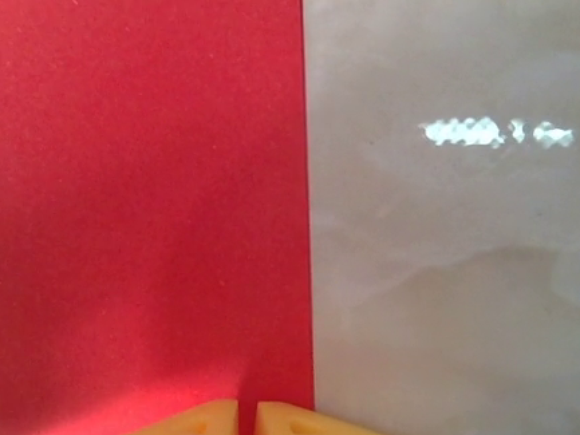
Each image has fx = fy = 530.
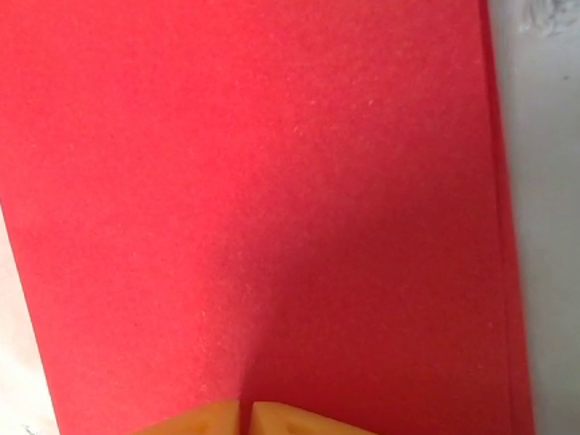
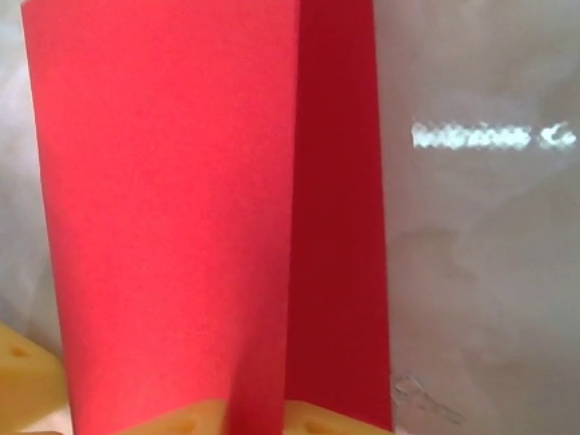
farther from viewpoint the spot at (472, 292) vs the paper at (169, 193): paper at (169, 193)
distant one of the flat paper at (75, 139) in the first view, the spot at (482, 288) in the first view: flat paper at (75, 139) in the first view
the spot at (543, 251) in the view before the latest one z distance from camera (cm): 7
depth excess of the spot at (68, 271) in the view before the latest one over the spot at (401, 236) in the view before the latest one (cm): 3
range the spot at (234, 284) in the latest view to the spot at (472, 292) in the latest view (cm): 4
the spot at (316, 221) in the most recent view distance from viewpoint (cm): 10
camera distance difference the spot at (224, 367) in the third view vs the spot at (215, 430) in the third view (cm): 3
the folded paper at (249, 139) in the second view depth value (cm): 8
